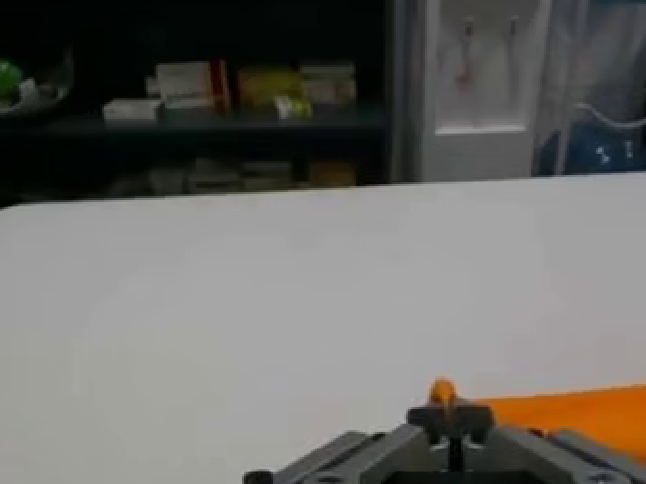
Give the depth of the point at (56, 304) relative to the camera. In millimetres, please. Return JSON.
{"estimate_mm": 451}
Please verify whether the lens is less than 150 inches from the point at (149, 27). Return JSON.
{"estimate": true}
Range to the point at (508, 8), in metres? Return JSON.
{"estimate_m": 1.401}
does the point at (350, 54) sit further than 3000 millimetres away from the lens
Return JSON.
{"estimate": false}
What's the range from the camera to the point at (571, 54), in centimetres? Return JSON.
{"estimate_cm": 150.4}
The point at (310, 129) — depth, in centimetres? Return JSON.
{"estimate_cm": 159.3}
